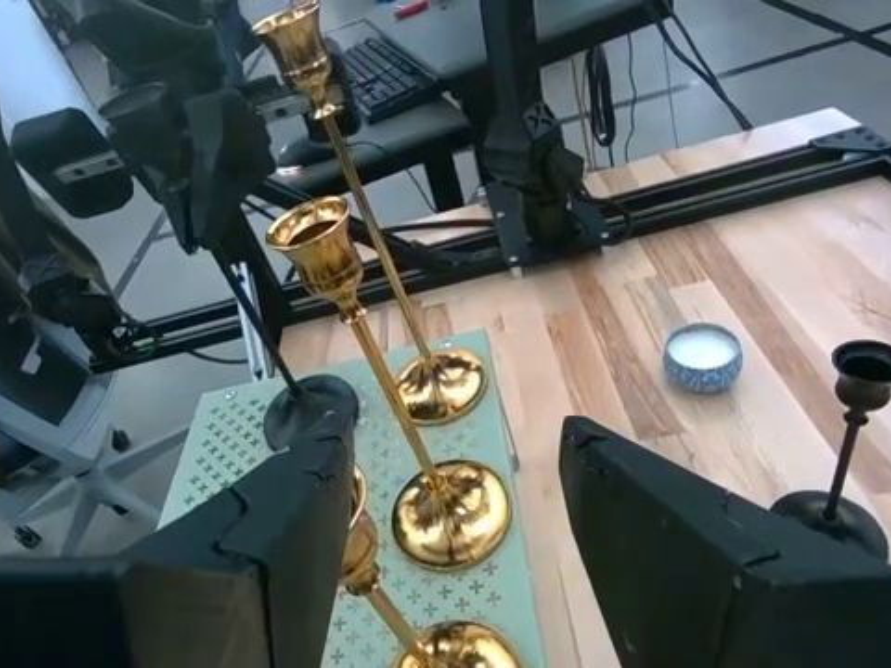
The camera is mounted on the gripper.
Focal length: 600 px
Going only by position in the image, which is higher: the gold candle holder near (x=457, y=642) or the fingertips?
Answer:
The fingertips.
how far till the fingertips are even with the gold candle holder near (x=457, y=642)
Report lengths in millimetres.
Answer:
About 108 millimetres.
